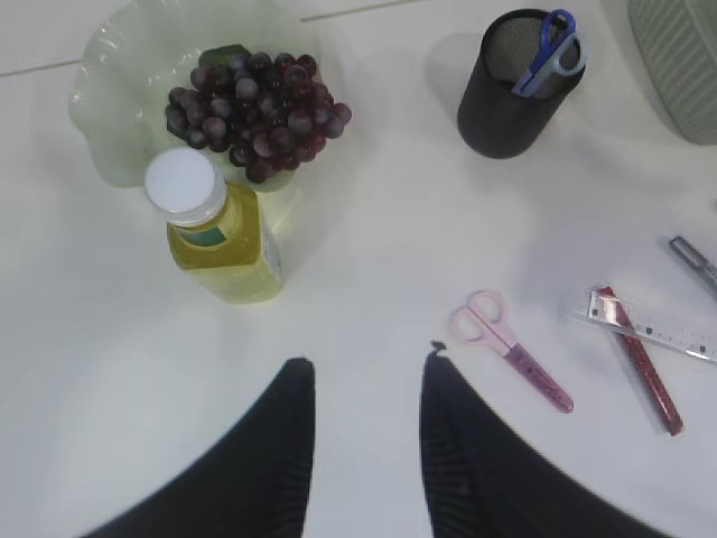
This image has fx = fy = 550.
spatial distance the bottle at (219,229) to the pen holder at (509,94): 24.5 cm
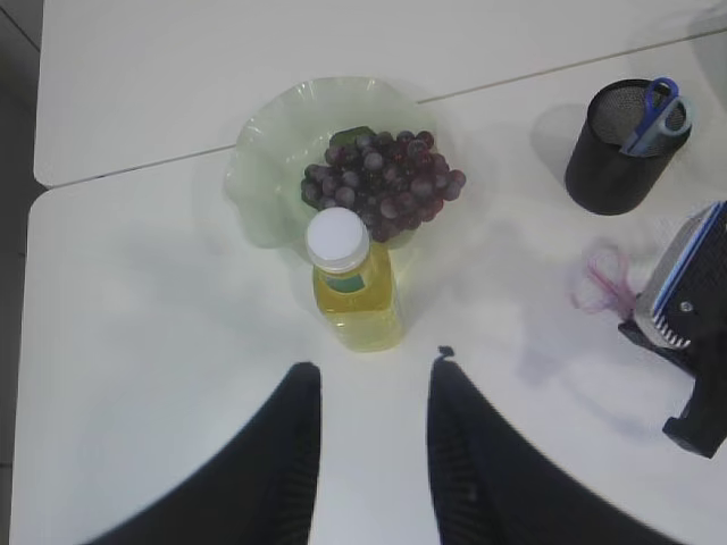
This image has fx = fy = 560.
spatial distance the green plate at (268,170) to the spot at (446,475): 53.4 cm
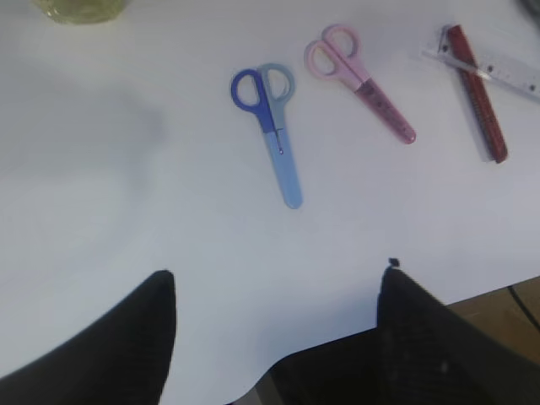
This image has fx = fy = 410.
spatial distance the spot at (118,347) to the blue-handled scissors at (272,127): 27.9 cm
